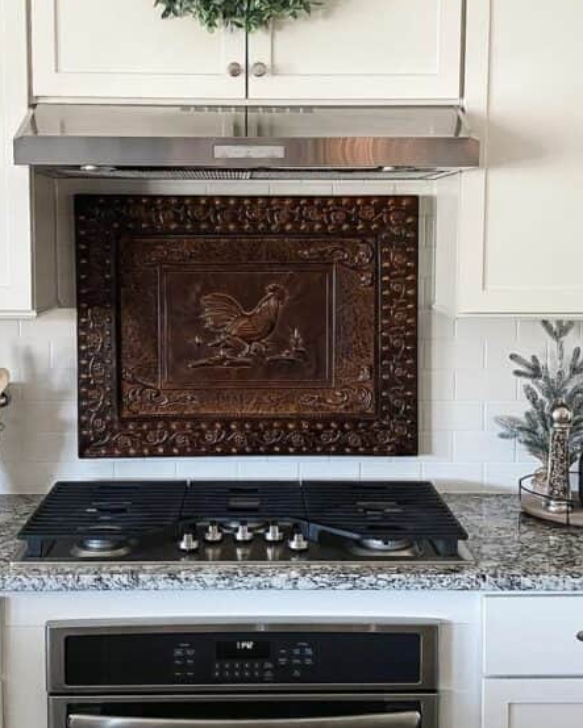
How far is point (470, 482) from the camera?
8.96ft

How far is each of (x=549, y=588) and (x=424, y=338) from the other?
2.65ft

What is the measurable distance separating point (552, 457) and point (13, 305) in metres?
1.32

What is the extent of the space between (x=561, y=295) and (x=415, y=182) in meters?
0.53

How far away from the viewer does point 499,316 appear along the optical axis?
2.33m

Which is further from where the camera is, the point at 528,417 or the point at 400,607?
the point at 528,417

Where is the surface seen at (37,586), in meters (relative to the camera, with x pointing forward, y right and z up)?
(2.05, -0.51, -0.44)

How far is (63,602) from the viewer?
6.79 ft

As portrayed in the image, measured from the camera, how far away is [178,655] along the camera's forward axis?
2.06 m

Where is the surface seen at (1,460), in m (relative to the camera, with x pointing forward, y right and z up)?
(2.66, -0.75, -0.25)

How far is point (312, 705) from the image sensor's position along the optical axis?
6.78ft

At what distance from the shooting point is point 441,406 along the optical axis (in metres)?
2.71

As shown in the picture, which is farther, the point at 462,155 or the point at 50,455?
the point at 50,455

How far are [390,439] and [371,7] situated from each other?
1079 millimetres

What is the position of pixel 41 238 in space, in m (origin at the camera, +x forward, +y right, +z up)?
(2.36, -0.58, 0.29)

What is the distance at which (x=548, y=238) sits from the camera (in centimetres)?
229

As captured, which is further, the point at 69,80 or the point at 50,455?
the point at 50,455

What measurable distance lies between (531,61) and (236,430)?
114 centimetres

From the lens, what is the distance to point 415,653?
2088mm

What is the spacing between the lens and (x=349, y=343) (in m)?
2.65

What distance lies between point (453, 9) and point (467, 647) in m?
1.34
